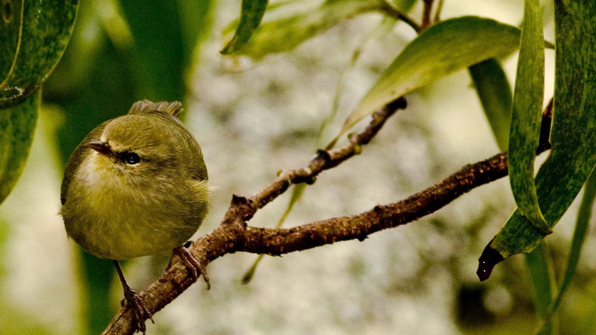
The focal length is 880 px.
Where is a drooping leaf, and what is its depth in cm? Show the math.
Pixel: (437, 59)
Edges: (340, 132), (508, 25)
Size in pixels = sqrt((508 - 340)^2 + (132 - 25)^2) = 199 px
Actual size ≈ 7.0 cm
Distance from the camera = focal length * actual size / size in pixels = 880 * 7.0 / 199 = 31.0 cm
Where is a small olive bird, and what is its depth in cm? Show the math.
Pixel: (137, 191)
Edges: (137, 327), (146, 100)
Size in pixels = sqrt((146 - 137)^2 + (327 - 100)^2) = 227 px
Actual size ≈ 7.9 cm
Distance from the camera = focal length * actual size / size in pixels = 880 * 7.9 / 227 = 30.6 cm
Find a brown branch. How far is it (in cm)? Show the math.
Pixel: (314, 231)
Edges: (107, 331), (546, 127)
Size in pixels = sqrt((546 - 107)^2 + (331 - 127)^2) = 484 px
Actual size ≈ 15.1 cm
Distance from the camera = focal length * actual size / size in pixels = 880 * 15.1 / 484 = 27.5 cm
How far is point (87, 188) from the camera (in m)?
0.306
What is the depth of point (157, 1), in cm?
37.0
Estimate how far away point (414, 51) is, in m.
0.316
